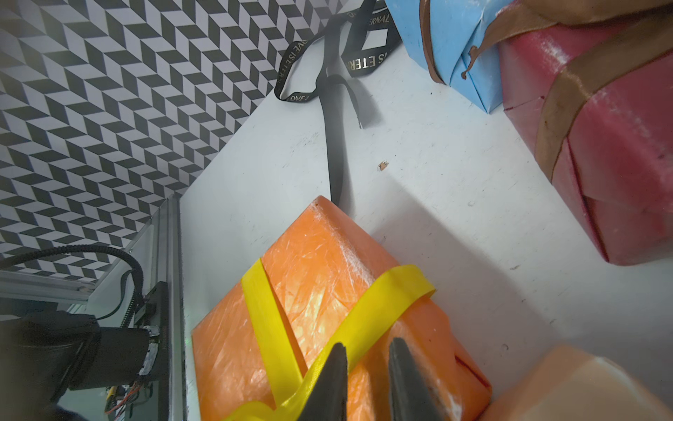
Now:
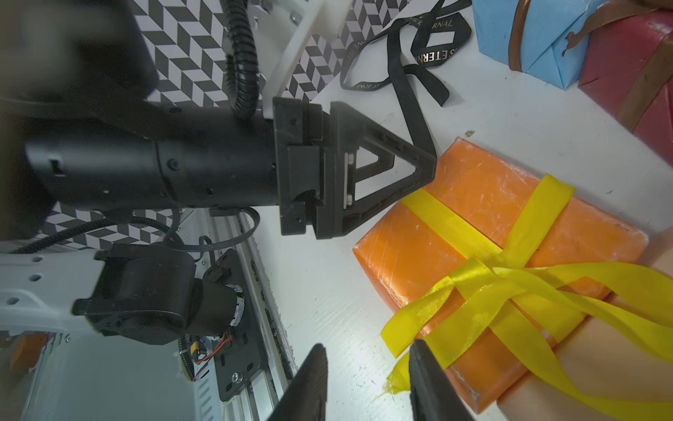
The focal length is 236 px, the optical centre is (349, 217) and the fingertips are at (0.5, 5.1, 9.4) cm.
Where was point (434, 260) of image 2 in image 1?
[246, 377]
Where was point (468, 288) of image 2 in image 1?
out of view
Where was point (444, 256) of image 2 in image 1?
[255, 375]
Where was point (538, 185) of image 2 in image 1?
[365, 292]
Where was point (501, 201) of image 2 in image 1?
[327, 307]
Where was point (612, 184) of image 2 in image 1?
[521, 255]
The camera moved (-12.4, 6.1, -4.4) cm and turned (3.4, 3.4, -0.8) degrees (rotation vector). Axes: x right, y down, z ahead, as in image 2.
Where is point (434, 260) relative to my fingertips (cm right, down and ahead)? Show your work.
In image 1: (246, 377)
Lens distortion: small
With the camera's turn undone = (246, 377) rotated by (-3.4, -3.4, 0.8) degrees = (221, 402)
Shift in x = 221 - 434 = -213 px
Pixels from centre = 221 - 349 = -128 px
Depth = (focal length * move right - pixels from centre * move ahead) / shift = (236 * (-12.4) - (-128) * (-4.4)) / (-213) = (-2926.4 - 563.2) / (-213) = -3489.6 / (-213) = 16.4 cm
Right of the camera ~ 5.9 cm
Down from the camera ~ 2.8 cm
Offset = (right, down, depth) - fingertips = (5.9, 2.8, 16.4) - (0.5, 5.1, 9.4) = (5.4, -2.3, 7.0) cm
Between the fingers? no
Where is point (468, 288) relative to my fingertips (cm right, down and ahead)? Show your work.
In image 1: out of view, so can't triangulate
Depth by eye ~ 14.9 cm
Right of the camera ~ 7.5 cm
Down from the camera ~ 4.2 cm
Offset = (right, down, depth) - fingertips = (7.5, 4.2, 14.9) - (0.5, 5.1, 9.4) = (7.0, -0.9, 5.5) cm
Between the fingers? no
